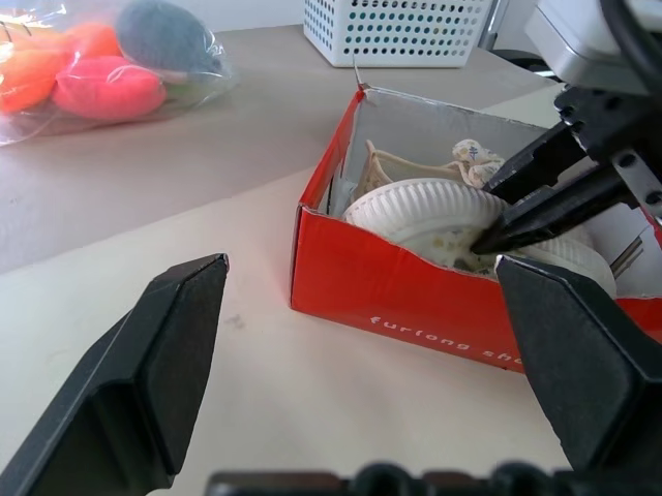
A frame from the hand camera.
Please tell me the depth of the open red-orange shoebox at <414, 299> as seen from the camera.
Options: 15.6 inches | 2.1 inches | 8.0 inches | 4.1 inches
8.0 inches

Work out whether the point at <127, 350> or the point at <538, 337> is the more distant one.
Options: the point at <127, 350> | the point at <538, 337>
the point at <538, 337>

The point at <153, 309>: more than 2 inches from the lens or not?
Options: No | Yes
Yes

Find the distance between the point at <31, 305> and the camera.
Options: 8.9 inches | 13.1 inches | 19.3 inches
8.9 inches

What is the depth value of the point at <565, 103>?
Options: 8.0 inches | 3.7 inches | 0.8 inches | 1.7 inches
8.0 inches

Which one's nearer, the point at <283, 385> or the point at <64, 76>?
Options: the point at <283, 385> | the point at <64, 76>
the point at <283, 385>

